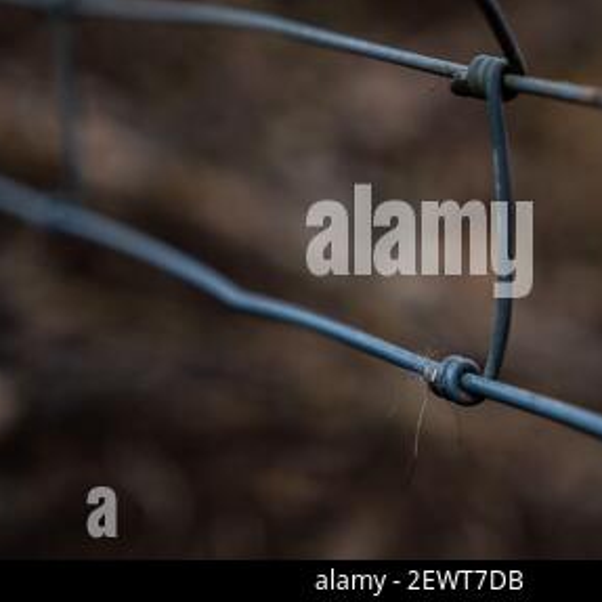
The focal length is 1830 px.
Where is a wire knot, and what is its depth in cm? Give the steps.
Pixel: (481, 78)
Edge pixels: (452, 87), (506, 70)
Size in the image = √((506 - 452)² + (87 - 70)²) = 57 px
Physical size ≈ 1.5 cm
Distance = focal length · physical size / size in the image = 1830 · 1.5 / 57 = 48.2 cm
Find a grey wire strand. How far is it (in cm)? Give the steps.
Pixel: (504, 219)
Edge pixels: (496, 63), (500, 370)
Size in the image = √((500 - 496)² + (370 - 63)²) = 307 px
Physical size ≈ 7.7 cm
Distance = focal length · physical size / size in the image = 1830 · 7.7 / 307 = 45.9 cm
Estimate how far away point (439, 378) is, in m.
0.467
